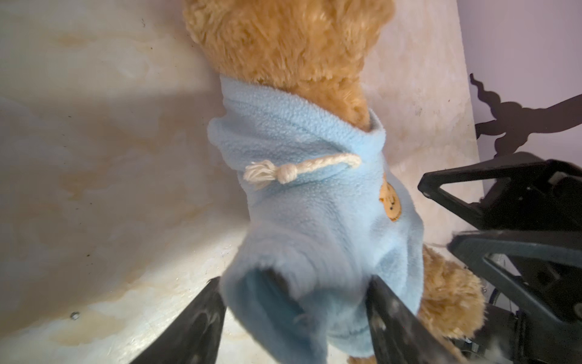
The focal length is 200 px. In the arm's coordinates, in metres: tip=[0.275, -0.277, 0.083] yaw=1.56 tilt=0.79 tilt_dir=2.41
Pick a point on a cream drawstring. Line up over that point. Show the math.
Cream drawstring: at (261, 172)
Where the gripper would land: (292, 290)
Error right in the image ≈ -0.019 m
Error up in the image ≈ 0.051 m
Image right, in the arm's axes = (cos(yaw), sin(yaw)) = (cos(1.56), sin(1.56)) = (0.011, 1.000)
Image up, in the arm's axes = (-sin(yaw), cos(yaw)) = (-1.000, 0.011)
Move = error right × image right + error up × image up = -0.019 × (0.011, 1.000) + 0.051 × (-1.000, 0.011) = (-0.051, -0.018) m
Target = tip + move = (0.275, -0.277) + (-0.051, -0.018) = (0.224, -0.295) m
Length of the move = √((-0.051)² + (-0.018)²) = 0.054 m
Lined up already (within 0.02 m)? 0.054 ≥ 0.02, so no
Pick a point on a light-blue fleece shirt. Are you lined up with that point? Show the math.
Light-blue fleece shirt: at (324, 235)
Where the gripper would land: (292, 290)
Error right in the image ≈ 0.001 m
Error up in the image ≈ 0.027 m
Image right, in the arm's axes = (cos(yaw), sin(yaw)) = (cos(1.56), sin(1.56)) = (0.011, 1.000)
Image up, in the arm's axes = (-sin(yaw), cos(yaw)) = (-1.000, 0.011)
Move = error right × image right + error up × image up = 0.001 × (0.011, 1.000) + 0.027 × (-1.000, 0.011) = (-0.027, 0.001) m
Target = tip + move = (0.275, -0.277) + (-0.027, 0.001) = (0.248, -0.276) m
Length of the move = √((-0.027)² + 0.001²) = 0.027 m
Lined up (within 0.02 m)? 0.027 ≥ 0.02, so no
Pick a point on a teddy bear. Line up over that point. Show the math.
Teddy bear: at (285, 51)
Where the gripper would land: (292, 290)
Error right in the image ≈ -0.008 m
Error up in the image ≈ 0.103 m
Image right, in the arm's axes = (cos(yaw), sin(yaw)) = (cos(1.56), sin(1.56)) = (0.011, 1.000)
Image up, in the arm's axes = (-sin(yaw), cos(yaw)) = (-1.000, 0.011)
Move = error right × image right + error up × image up = -0.008 × (0.011, 1.000) + 0.103 × (-1.000, 0.011) = (-0.103, -0.007) m
Target = tip + move = (0.275, -0.277) + (-0.103, -0.007) = (0.172, -0.284) m
Length of the move = √((-0.103)² + (-0.007)²) = 0.103 m
Lined up already (within 0.02 m)? 0.103 ≥ 0.02, so no
